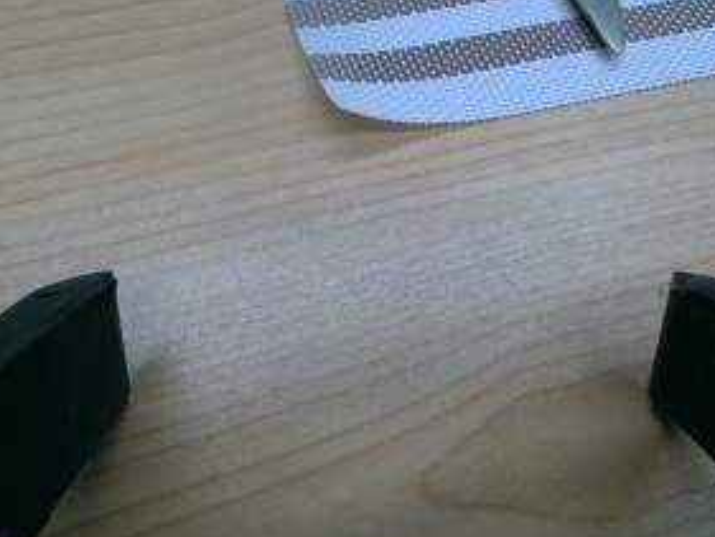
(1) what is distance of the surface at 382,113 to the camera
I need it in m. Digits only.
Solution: 0.117
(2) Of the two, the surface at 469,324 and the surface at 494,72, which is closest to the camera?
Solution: surface at 469,324
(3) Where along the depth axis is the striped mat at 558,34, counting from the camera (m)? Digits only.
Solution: 0.137
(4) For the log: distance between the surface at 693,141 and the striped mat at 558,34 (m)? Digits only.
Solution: 0.040
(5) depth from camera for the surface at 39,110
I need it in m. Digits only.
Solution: 0.120
